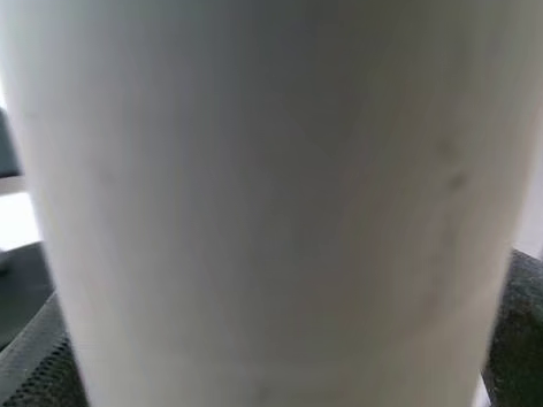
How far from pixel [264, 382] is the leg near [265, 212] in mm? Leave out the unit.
20
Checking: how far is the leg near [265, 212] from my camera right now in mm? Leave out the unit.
45
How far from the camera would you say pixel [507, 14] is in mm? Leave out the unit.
39
